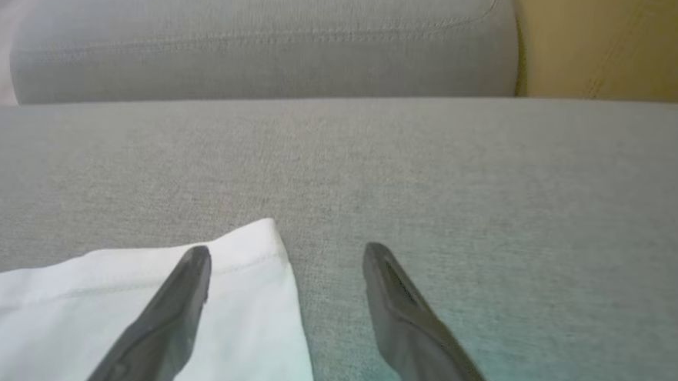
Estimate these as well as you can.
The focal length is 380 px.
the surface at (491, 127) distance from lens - 20.9cm
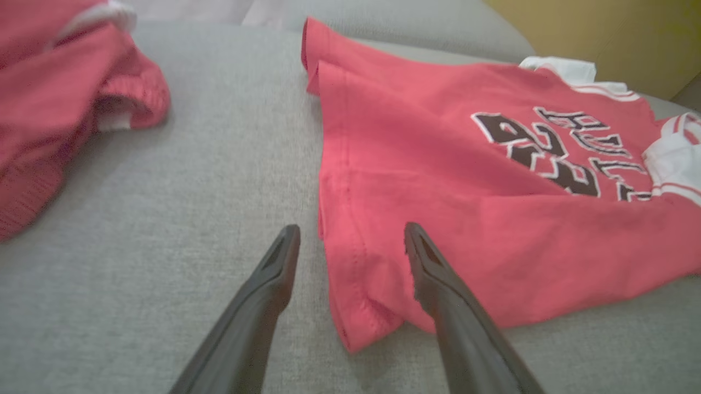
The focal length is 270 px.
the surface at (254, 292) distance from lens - 7.2cm
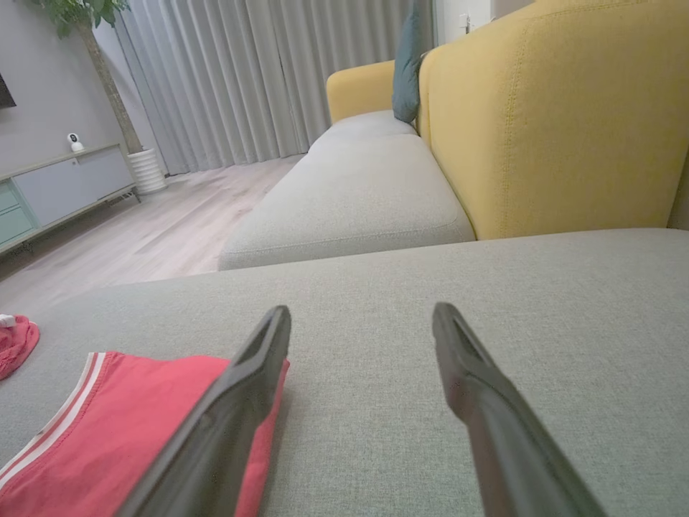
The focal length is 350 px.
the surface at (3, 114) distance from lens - 244.6cm
